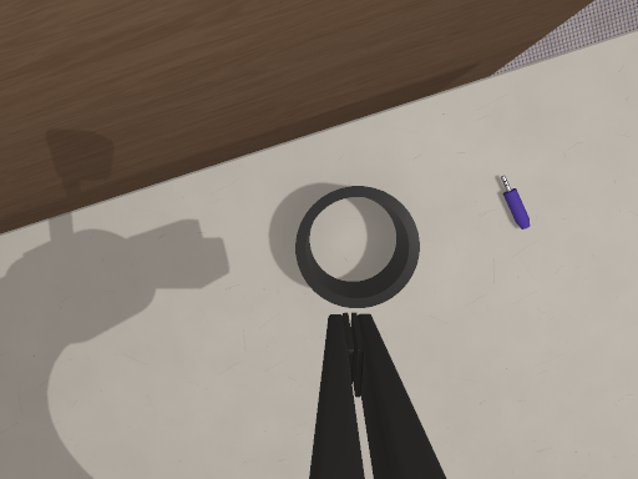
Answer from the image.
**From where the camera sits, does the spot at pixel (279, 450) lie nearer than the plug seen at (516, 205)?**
No

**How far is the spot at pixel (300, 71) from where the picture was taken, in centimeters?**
Maybe 35.7 cm.

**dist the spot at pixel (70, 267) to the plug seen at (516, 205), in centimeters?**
The distance is about 39.5 cm.

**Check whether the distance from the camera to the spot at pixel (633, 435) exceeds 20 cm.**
Yes

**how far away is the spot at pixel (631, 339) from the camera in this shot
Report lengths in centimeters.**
The spot at pixel (631, 339) sits about 29.9 cm away.

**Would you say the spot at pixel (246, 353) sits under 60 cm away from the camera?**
Yes

